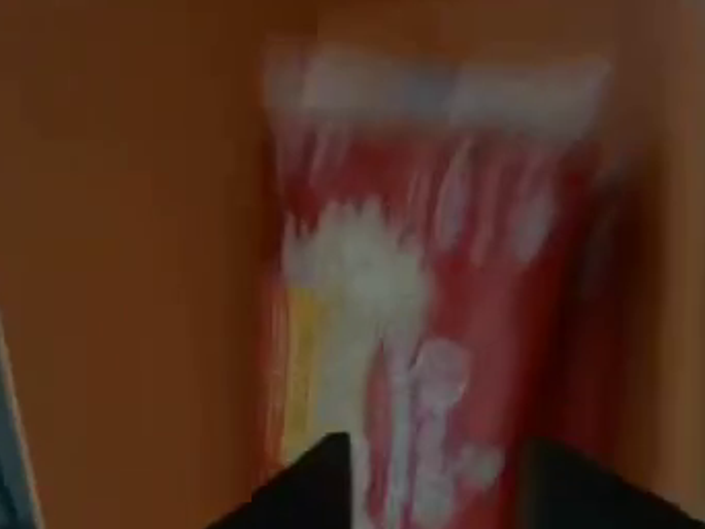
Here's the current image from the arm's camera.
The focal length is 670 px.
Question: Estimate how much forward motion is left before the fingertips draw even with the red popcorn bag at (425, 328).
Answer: about 6.2cm

